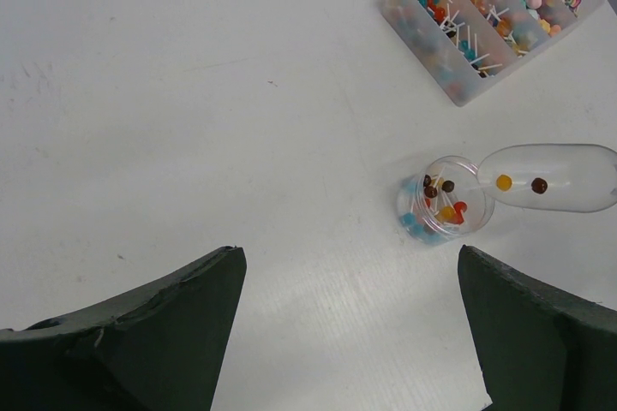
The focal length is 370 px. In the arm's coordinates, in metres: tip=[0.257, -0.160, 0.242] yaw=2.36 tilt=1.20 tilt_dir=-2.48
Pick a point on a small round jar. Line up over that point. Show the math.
Small round jar: at (445, 205)
Spot straight below the gripper: (282, 296)
Gap right in the image ≈ 0.168 m
Gap up in the image ≈ 0.099 m
Image right, in the arm's axes = (cos(yaw), sin(yaw)) = (cos(2.36), sin(2.36)) = (-0.710, 0.704)
Image up, in the arm's axes = (-sin(yaw), cos(yaw)) = (-0.704, -0.710)
Move = gap right × image right + gap up × image up = 0.168 × (-0.710, 0.704) + 0.099 × (-0.704, -0.710) = (-0.189, 0.048) m
Target = tip + move = (0.257, -0.160) + (-0.189, 0.048) = (0.068, -0.112) m
Length of the move = √((-0.189)² + 0.048²) = 0.195 m
Lined up before the move (within 0.02 m)? 0.195 ≥ 0.02, so no
